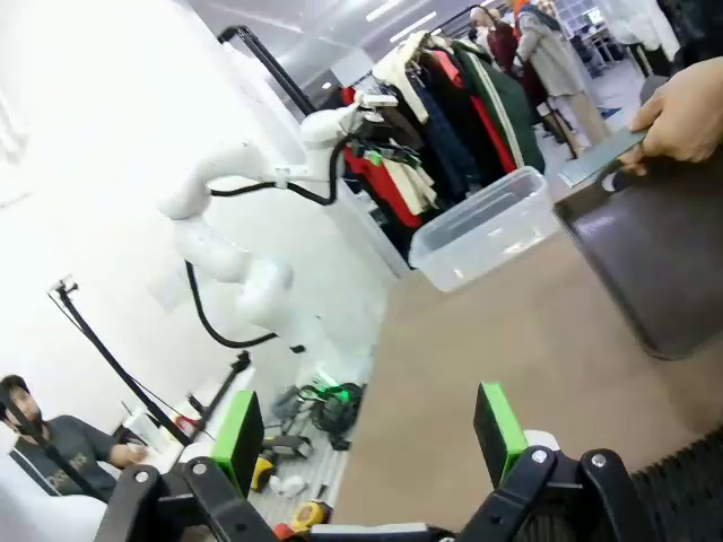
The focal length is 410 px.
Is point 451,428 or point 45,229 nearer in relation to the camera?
point 451,428

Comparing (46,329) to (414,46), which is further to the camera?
(46,329)

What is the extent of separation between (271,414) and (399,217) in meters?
1.440

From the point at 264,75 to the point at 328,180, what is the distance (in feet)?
5.516

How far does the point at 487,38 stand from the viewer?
3.189 meters

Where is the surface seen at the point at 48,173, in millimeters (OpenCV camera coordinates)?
(-2395, -821, 2348)

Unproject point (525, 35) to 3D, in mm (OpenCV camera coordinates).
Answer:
(1221, -1858, 2517)

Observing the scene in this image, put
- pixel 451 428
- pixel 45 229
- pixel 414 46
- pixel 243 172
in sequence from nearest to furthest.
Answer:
pixel 451 428, pixel 243 172, pixel 414 46, pixel 45 229

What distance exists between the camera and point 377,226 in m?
2.553

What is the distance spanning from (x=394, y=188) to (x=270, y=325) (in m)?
1.383

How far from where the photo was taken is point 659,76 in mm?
1462

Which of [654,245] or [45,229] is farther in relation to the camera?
[45,229]

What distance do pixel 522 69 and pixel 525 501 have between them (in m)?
3.448

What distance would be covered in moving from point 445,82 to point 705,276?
5.504 ft

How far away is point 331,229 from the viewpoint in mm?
2074

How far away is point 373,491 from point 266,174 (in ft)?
2.557

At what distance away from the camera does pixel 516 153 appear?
67.72 inches

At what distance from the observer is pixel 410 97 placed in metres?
1.809

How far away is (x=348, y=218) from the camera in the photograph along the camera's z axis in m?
2.237

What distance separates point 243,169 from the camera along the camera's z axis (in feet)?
3.173

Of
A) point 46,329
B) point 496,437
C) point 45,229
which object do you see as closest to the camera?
point 496,437

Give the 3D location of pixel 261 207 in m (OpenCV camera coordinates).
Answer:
(-0.539, -0.391, 2.075)

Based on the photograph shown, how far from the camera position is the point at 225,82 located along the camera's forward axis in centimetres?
184.7
